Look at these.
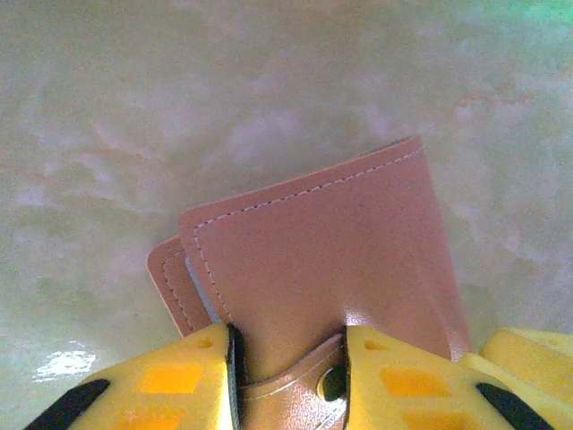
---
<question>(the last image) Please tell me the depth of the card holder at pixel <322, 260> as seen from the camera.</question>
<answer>Roughly 8.6 cm.</answer>
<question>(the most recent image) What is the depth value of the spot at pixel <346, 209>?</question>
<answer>Roughly 8.9 cm.</answer>
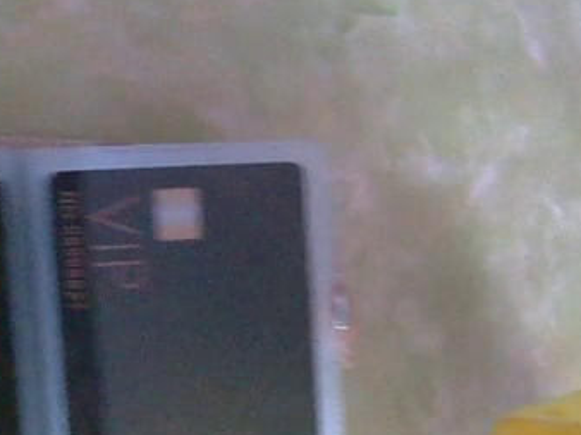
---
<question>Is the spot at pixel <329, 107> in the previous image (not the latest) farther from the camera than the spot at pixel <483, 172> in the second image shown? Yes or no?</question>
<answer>No.</answer>
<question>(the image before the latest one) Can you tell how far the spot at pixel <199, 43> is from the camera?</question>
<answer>Roughly 9.0 cm.</answer>
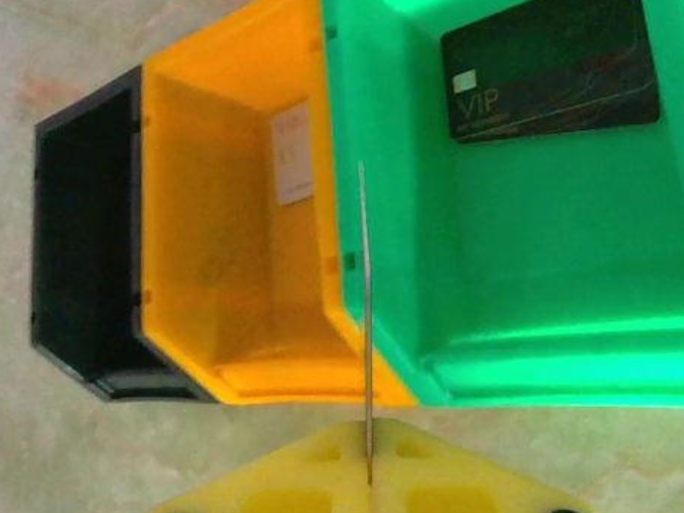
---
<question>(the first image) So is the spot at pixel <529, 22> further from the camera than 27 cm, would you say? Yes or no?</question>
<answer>No.</answer>
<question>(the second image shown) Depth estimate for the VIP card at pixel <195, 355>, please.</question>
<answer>Roughly 14.7 cm.</answer>
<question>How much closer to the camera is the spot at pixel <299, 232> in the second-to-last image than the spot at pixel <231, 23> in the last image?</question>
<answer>11.1 cm.</answer>
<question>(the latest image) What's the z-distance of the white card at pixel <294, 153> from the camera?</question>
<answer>Roughly 32.7 cm.</answer>
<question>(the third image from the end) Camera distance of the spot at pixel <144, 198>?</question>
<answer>Roughly 9.0 cm.</answer>
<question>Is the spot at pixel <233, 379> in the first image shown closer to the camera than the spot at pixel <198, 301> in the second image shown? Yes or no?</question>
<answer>Yes.</answer>
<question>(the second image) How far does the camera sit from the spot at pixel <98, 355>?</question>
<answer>Roughly 14.7 cm.</answer>
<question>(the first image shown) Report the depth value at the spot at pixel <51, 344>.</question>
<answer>Roughly 8.7 cm.</answer>
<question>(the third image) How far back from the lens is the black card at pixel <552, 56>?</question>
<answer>Roughly 23.7 cm.</answer>
